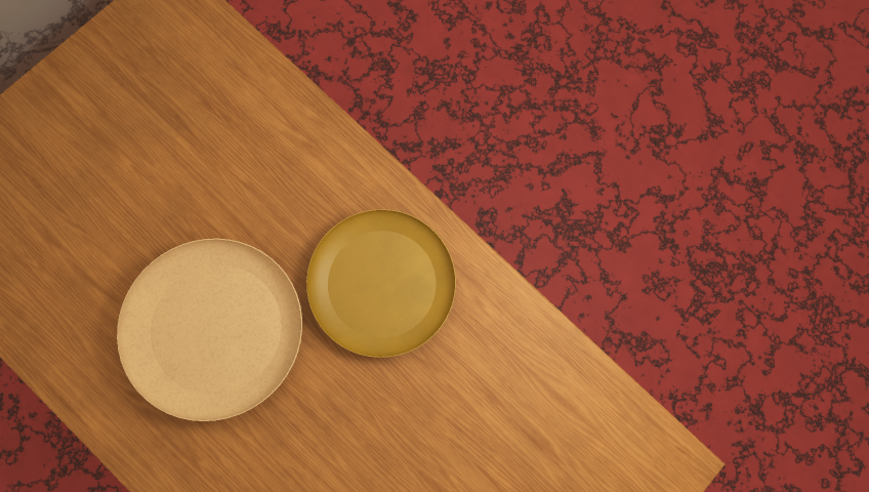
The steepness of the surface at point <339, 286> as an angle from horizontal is 0°.
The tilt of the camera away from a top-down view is 11°.
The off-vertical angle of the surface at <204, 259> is 69°.
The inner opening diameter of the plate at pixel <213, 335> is 0.232 m.
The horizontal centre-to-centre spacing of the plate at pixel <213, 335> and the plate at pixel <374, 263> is 0.229 m.
